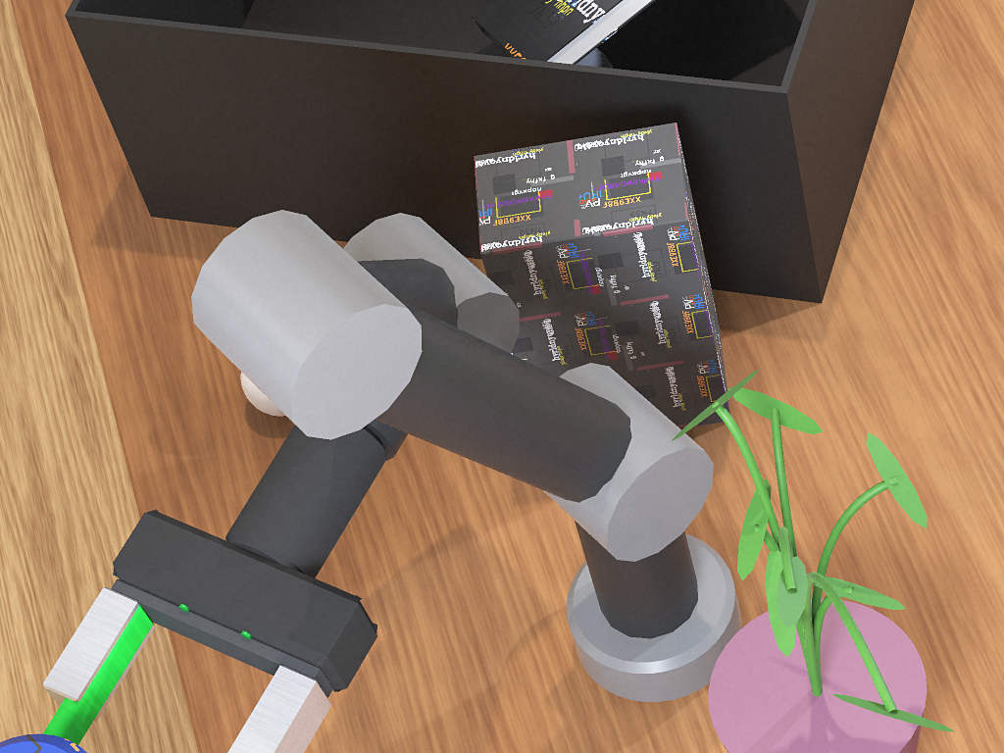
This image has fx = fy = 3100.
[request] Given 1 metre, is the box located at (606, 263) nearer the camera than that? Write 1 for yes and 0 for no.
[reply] 0
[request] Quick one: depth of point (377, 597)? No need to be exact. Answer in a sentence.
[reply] In this image, the depth of point (377, 597) is roughly 1.6 metres.
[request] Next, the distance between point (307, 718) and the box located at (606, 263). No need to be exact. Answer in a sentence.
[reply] A string stretched from point (307, 718) to the box located at (606, 263) would measure 0.3 metres.
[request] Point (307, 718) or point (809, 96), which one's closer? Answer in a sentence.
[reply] When point (809, 96) and point (307, 718) are compared by distance to the camera, the closer is point (307, 718).
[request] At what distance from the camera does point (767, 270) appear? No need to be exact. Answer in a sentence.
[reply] Judging by eye, point (767, 270) is 1.7 metres from the camera.
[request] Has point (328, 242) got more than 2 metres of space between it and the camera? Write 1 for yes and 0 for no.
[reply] 0
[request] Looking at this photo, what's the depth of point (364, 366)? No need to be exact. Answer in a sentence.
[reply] The camera sees point (364, 366) at a depth of 1.2 metres.
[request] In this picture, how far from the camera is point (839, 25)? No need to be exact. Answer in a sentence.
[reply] Point (839, 25) is at a depth of 1.6 metres.
